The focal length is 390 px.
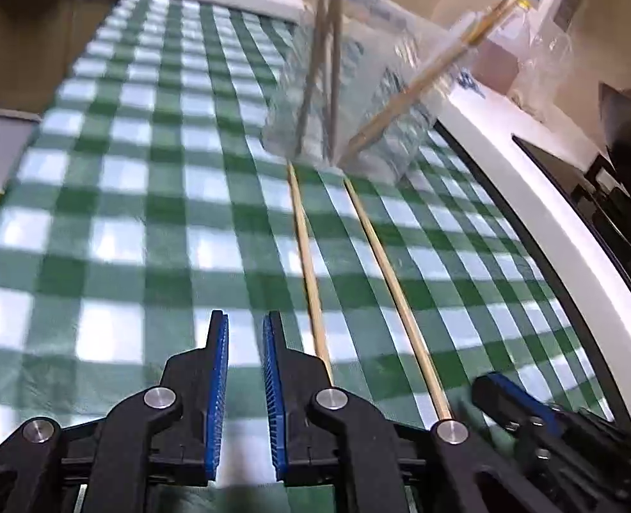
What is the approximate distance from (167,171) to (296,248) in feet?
0.349

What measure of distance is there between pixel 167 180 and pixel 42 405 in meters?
0.173

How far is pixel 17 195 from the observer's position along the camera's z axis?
0.189 meters

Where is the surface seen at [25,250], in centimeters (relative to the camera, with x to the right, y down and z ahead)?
(-15.4, 0.0, 17.0)

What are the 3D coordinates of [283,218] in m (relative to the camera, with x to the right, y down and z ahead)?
(-0.022, -0.027, 0.277)

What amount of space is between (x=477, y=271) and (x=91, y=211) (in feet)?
1.015

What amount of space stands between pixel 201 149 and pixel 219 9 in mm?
506

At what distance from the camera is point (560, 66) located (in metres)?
0.732

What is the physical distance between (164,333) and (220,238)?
78 millimetres

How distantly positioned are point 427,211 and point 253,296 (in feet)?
0.711

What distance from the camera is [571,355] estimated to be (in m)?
0.314

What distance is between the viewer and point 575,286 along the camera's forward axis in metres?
0.345

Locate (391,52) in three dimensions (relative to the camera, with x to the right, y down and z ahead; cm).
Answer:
(6.6, -15.9, 28.0)

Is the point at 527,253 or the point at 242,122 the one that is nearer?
the point at 242,122

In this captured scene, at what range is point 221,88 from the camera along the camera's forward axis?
381 millimetres

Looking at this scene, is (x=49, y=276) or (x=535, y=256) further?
(x=535, y=256)

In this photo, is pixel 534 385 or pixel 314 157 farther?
pixel 314 157

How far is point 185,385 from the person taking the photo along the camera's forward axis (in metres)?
0.084

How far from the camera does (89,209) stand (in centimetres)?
20.9

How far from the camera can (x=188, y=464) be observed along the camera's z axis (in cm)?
6.3

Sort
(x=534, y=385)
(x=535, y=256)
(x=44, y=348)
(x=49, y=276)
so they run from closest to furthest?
(x=44, y=348) < (x=49, y=276) < (x=534, y=385) < (x=535, y=256)

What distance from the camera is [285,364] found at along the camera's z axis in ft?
0.311

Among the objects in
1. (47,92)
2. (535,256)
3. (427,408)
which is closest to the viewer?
(427,408)
